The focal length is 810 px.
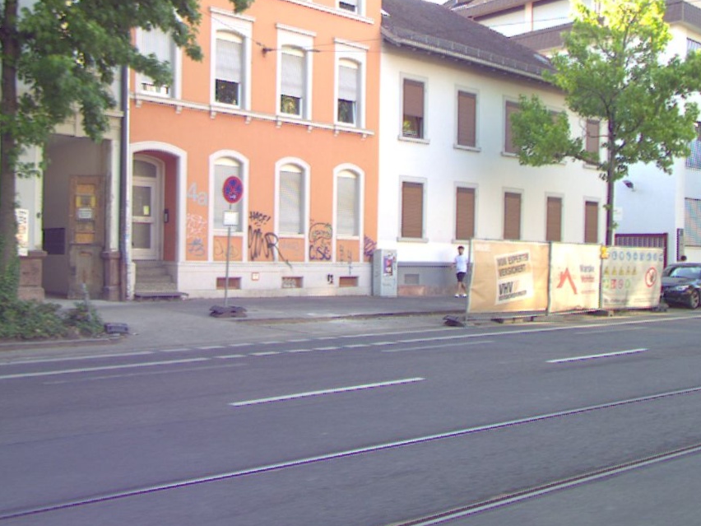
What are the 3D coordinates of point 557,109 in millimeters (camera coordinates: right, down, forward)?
(6659, -4834, 27563)

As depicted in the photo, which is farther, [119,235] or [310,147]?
[310,147]

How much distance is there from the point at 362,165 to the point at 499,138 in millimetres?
7358

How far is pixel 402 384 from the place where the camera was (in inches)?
373

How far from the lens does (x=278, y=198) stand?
2354 cm

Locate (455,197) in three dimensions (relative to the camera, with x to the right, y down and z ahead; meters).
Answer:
(3.59, -2.24, 29.20)

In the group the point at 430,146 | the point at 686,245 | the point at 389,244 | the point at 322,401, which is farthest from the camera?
the point at 686,245

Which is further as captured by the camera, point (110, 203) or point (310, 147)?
point (310, 147)

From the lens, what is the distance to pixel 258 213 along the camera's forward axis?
22714 mm

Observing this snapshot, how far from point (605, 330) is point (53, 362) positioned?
11048 millimetres

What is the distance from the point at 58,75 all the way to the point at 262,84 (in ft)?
36.5

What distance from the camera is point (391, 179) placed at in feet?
87.5

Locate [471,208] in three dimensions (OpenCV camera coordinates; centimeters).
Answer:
(420, -189, 2973)

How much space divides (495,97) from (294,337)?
18836mm

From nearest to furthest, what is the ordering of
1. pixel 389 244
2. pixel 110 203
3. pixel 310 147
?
pixel 110 203, pixel 310 147, pixel 389 244

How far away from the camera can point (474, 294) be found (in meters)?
19.6

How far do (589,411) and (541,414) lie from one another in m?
0.50

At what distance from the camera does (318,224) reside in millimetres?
24401

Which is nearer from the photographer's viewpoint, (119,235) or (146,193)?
(119,235)

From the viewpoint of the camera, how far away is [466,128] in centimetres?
2950

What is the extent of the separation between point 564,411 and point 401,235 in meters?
19.1

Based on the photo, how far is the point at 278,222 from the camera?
2351cm

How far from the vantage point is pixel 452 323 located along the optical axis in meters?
18.0
